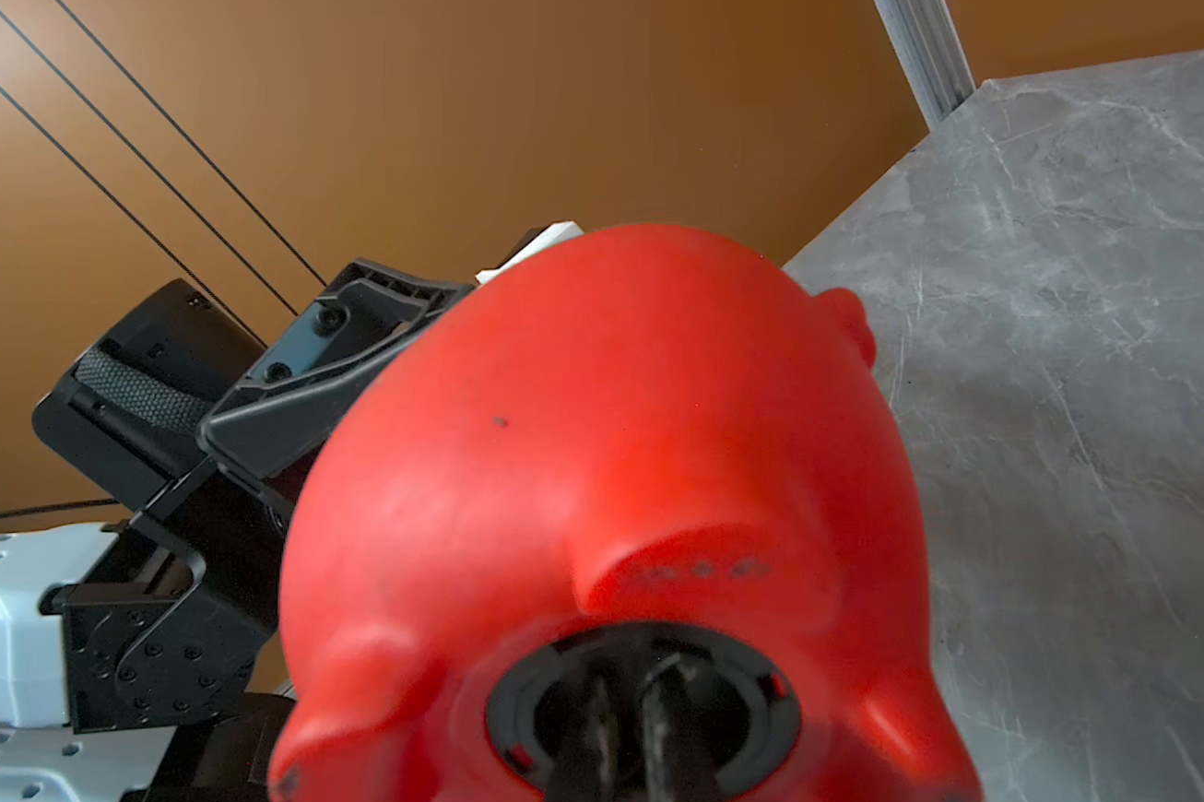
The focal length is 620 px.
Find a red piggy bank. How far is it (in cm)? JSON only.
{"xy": [623, 454], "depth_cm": 7.1}
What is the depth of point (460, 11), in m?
0.533
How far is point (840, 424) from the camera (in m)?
0.086
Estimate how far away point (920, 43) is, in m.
0.660
